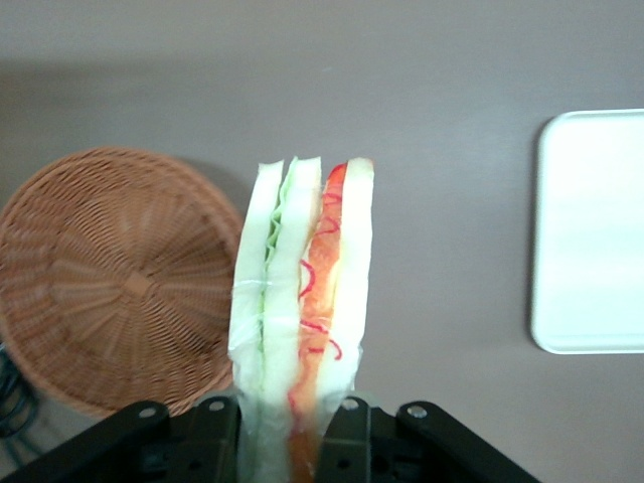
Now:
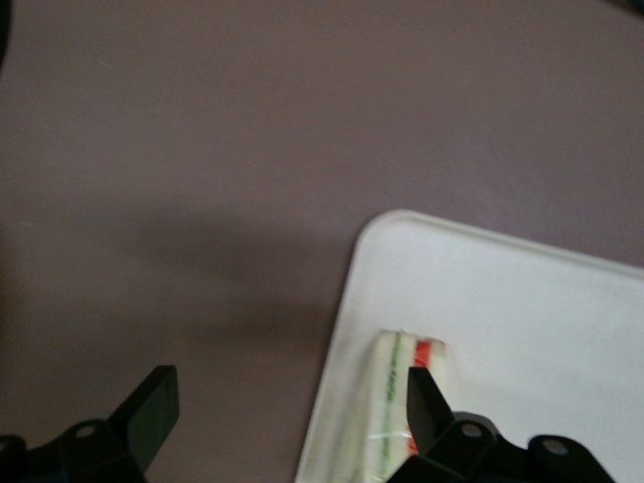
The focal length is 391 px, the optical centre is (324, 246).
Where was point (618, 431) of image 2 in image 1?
out of view
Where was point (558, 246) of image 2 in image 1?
out of view
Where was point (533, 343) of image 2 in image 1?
out of view
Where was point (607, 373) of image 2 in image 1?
out of view
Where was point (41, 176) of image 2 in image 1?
hidden
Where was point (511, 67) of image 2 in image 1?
out of view
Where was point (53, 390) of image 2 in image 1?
hidden
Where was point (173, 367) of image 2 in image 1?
on the gripper
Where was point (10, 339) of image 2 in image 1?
hidden
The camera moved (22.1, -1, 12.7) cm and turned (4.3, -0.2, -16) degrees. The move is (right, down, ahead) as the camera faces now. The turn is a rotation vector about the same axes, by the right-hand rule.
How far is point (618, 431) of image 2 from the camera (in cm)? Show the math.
In image 1: out of view, so can't triangulate
Estimated depth: about 29.0 cm
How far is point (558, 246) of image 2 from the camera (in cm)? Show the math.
In image 1: out of view, so can't triangulate
Estimated depth: about 28.7 cm
